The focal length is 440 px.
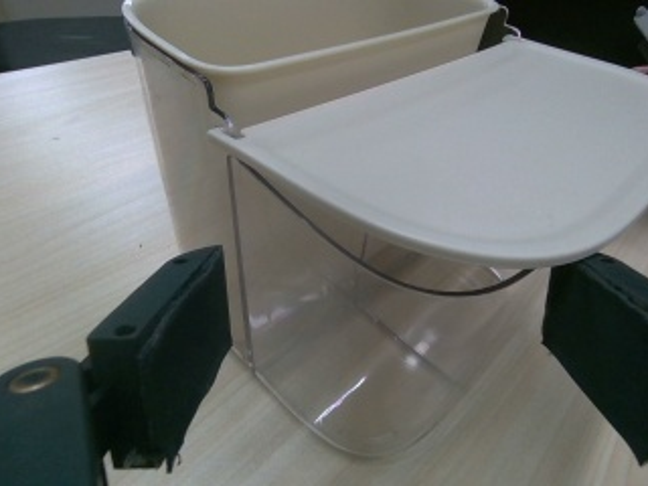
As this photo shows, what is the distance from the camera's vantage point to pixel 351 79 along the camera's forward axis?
0.466 ft

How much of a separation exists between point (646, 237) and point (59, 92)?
48.2 centimetres

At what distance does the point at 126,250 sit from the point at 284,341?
0.110m

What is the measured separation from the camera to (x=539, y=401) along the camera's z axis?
0.666 ft

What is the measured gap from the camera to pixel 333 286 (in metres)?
0.241

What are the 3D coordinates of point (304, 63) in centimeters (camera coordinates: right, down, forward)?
(-0.5, -5.2, 12.7)

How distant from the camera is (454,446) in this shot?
18.5cm

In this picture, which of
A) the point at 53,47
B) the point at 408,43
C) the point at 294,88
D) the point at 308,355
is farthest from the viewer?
the point at 53,47

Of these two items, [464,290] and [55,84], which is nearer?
[464,290]

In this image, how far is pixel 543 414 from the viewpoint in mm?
198

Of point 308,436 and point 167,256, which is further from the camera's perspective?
point 167,256

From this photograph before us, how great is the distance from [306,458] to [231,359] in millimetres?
57

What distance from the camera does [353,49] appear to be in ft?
0.451

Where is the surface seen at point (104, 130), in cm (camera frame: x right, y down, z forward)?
(-16.8, -8.6, 34.5)

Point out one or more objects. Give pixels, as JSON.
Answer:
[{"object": "lid", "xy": [480, 152]}]

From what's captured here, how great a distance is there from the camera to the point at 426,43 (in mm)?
164

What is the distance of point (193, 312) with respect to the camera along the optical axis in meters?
0.081

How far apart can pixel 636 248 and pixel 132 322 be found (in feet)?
1.099
